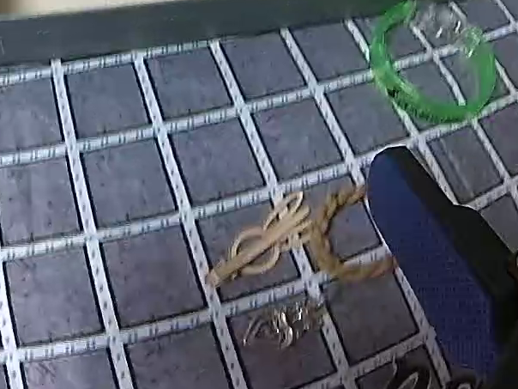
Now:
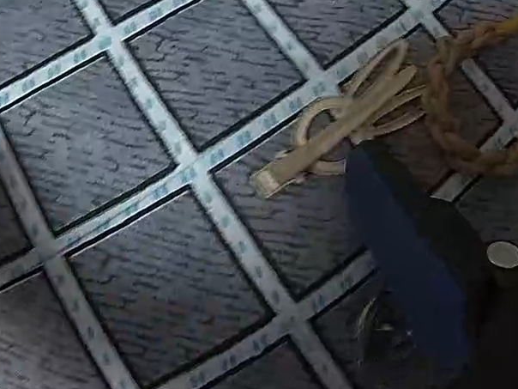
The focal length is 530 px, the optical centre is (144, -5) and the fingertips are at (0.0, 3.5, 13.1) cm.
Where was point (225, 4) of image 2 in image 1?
[233, 129]
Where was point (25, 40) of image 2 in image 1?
[108, 114]
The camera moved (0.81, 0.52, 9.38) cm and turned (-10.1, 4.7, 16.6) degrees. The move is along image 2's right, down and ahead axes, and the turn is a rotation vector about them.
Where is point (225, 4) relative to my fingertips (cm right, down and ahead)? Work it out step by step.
Match in image 1: (233, 129)
Lens distortion: too large to triangulate
Estimated depth ≈ 14.4 cm
Right of the camera = (x − centre x) × depth / focal length = (225 − 144) × 14.4 / 530 = 2.2 cm
Down from the camera = (y − centre y) × depth / focal length = (4 − (-5)) × 14.4 / 530 = 0.2 cm
Offset = (right, down, depth) − fingertips = (2.2, 0.2, 14.4) − (0.0, 3.5, 13.1) = (2.2, -3.3, 1.3) cm
Between the fingers? no
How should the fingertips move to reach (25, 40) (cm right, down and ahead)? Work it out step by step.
Match in image 1: (108, 114)
Lens distortion: small
With the camera's turn undone = (108, 114) rotated by (10.1, -4.7, -16.6) degrees = (88, 32)
Parallax in x = 88 − 25 = 63 px
Pixels from centre = 88 − 144 = -56 px
Depth = (focal length × move right − pixels from centre × move ahead) / parallax = (530 × 0.81 − (-56) × 9.38) / 63 = (429.3 − (-525.28)) / 63 = 954.58 / 63 = 15.2 cm
Right of the camera = (x − centre x) × depth / focal length = (25 − 144) × 15.2 / 530 = -3.4 cm
Down from the camera = (y − centre y) × depth / focal length = (40 − (-5)) × 15.2 / 530 = 1.3 cm
Offset = (right, down, depth) − fingertips = (-3.4, 1.3, 15.2) − (0.0, 3.5, 13.1) = (-3.4, -2.2, 2.1) cm
Between the fingers? no
